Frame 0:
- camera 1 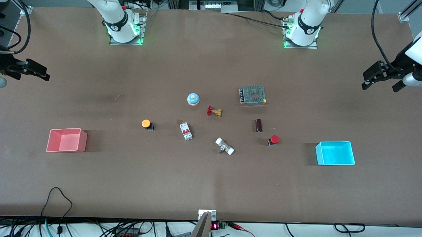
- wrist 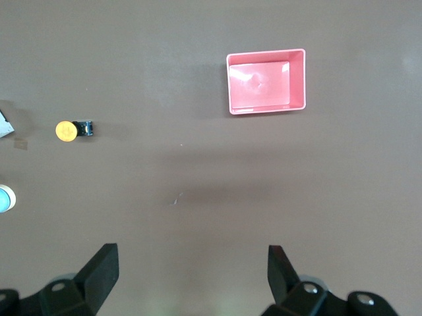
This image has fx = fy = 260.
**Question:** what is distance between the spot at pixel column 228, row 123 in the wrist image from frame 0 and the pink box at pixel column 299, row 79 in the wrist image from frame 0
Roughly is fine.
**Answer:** 167 mm

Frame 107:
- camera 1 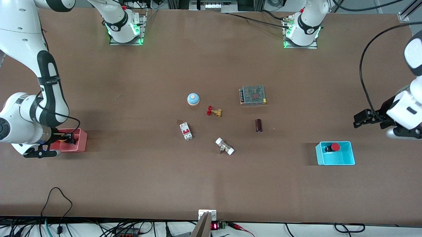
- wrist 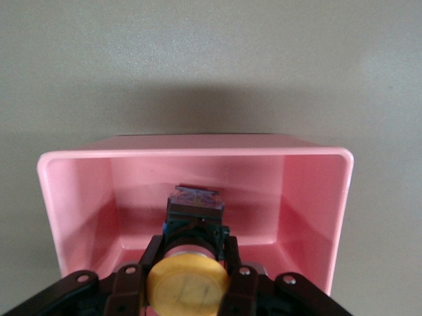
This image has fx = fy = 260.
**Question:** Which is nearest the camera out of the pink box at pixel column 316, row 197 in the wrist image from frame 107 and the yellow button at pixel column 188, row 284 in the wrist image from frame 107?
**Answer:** the yellow button

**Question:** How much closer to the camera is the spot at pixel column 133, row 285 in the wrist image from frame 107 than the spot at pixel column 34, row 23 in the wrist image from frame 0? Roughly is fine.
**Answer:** 401 mm

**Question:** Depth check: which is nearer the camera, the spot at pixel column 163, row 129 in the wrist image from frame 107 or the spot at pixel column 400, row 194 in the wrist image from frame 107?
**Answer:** the spot at pixel column 163, row 129 in the wrist image from frame 107

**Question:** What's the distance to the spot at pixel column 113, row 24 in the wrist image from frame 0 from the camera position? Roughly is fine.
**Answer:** 510 mm

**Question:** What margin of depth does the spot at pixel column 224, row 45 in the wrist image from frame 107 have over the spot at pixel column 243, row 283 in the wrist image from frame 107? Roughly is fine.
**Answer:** 61 mm

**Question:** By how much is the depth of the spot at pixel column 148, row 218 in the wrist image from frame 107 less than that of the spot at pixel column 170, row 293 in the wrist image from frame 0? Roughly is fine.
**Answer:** 439 mm

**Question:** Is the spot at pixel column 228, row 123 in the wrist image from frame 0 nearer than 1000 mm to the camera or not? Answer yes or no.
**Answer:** yes

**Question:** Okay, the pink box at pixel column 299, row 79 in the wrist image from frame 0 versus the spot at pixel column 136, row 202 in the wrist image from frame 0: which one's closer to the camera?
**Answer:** the pink box at pixel column 299, row 79 in the wrist image from frame 0

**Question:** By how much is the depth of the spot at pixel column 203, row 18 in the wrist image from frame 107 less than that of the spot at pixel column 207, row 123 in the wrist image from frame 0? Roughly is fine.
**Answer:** 391 mm

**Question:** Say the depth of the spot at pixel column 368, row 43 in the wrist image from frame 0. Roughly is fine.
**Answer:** 526 mm

